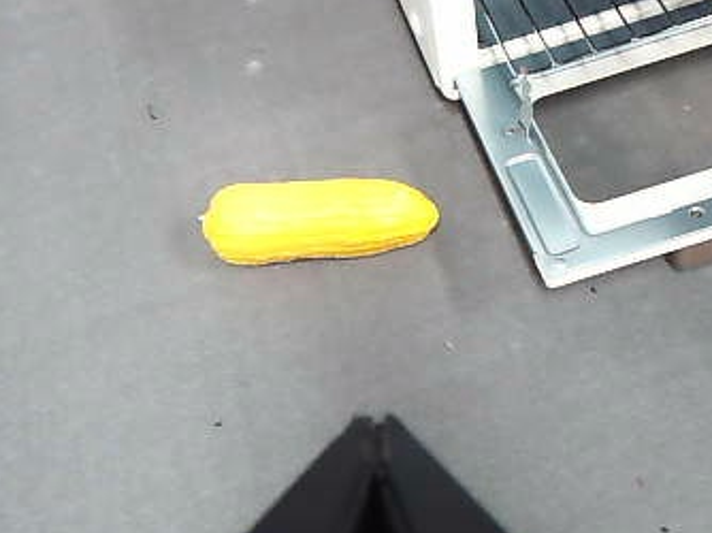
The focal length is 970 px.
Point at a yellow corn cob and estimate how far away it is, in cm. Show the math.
Location: (346, 218)
Edge pixels: (203, 226), (438, 214)
Size in pixels = √((438 - 203)² + (226 - 214)²) = 235 px
Actual size ≈ 13.5 cm
Depth = focal length × actual size / size in pixels = 970 × 13.5 / 235 = 55.7 cm
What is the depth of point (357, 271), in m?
0.566
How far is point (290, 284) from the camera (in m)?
0.569
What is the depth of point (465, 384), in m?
0.515
